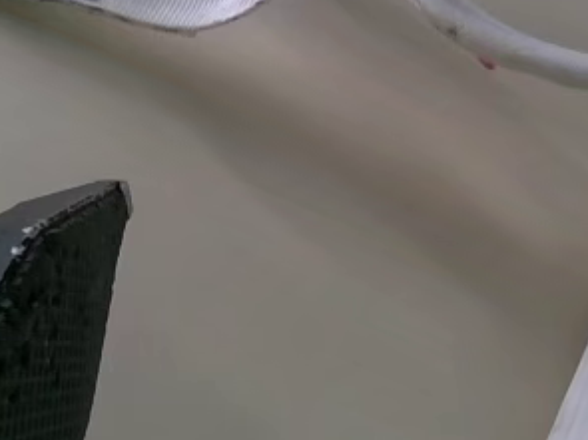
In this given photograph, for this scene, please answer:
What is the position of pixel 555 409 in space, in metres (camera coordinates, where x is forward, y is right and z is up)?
(0.158, 0.052, -0.038)

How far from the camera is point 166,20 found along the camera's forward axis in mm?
184

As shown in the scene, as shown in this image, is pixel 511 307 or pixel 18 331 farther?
pixel 511 307

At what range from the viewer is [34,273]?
0.073 m

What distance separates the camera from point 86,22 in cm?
18.6

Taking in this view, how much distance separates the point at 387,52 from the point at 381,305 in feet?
0.280

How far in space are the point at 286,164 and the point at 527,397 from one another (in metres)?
0.071

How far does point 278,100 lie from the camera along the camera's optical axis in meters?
0.189

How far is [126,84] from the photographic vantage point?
17.6 cm

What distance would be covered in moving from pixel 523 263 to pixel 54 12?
126 millimetres

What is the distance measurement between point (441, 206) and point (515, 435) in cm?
5.6

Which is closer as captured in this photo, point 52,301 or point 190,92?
point 52,301

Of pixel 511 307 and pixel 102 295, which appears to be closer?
pixel 102 295

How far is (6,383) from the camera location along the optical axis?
68mm

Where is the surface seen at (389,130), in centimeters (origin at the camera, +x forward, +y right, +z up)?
(19.5, 2.4, 2.3)

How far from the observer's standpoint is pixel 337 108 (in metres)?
0.194

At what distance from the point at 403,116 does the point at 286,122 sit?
0.112 feet

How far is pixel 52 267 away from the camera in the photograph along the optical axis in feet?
0.254

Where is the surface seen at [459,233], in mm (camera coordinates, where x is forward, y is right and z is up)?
(182, 38, -3)

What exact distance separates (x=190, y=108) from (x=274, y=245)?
40 millimetres

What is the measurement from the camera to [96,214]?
9.0 cm
